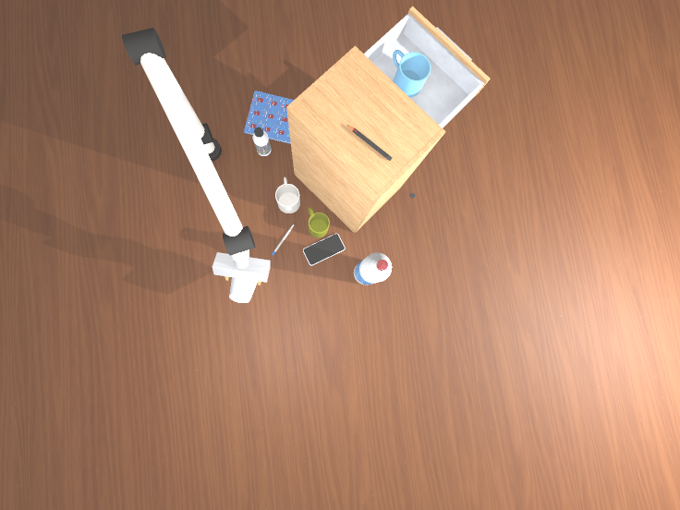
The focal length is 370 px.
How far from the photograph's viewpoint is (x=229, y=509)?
120.1 cm

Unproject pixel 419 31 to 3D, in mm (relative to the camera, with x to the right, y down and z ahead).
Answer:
(216, -604, 988)

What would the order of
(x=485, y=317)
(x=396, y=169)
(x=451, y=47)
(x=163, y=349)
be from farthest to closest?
(x=485, y=317)
(x=163, y=349)
(x=451, y=47)
(x=396, y=169)

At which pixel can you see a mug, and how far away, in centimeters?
[287, 198], 133.8 centimeters

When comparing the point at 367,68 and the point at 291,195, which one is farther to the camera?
the point at 291,195

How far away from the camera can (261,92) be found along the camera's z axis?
1373mm

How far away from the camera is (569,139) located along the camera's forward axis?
1.467 metres

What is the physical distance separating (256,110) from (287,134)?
0.149 meters

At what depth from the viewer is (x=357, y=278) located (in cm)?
128.0

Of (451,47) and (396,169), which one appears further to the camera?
(451,47)

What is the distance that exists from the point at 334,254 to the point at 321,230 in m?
0.101

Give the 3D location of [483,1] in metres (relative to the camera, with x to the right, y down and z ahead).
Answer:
(0.595, -1.051, 1.512)

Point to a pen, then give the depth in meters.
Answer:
[370,143], 0.884 meters

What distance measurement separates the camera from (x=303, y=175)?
4.123ft

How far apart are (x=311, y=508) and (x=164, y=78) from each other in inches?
52.32

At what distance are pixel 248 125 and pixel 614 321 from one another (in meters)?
1.548

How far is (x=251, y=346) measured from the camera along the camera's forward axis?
4.161ft

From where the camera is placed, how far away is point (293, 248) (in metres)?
1.321

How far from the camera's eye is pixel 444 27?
4.862ft
